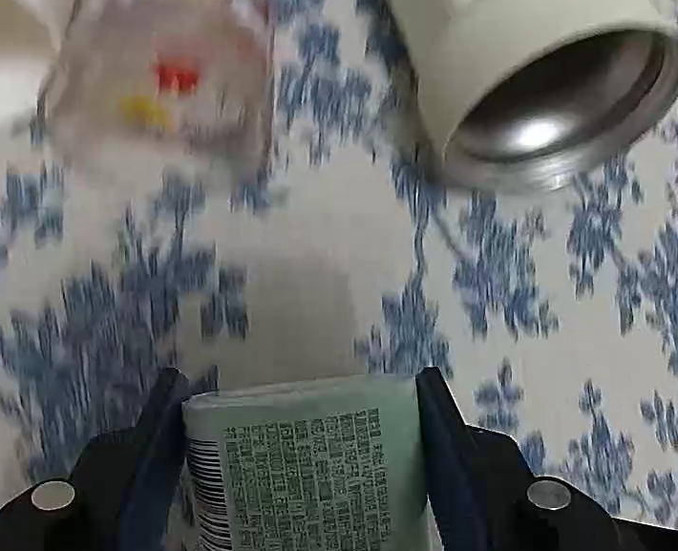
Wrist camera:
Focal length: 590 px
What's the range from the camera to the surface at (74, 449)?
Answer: about 15.0 cm
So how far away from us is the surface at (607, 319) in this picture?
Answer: about 20.8 cm
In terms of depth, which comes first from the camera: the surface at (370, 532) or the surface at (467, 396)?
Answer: the surface at (370, 532)
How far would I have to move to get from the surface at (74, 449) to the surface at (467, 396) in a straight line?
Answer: about 12.2 cm
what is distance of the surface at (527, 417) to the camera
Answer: about 18.8 cm
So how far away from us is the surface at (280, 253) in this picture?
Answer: about 18.4 cm
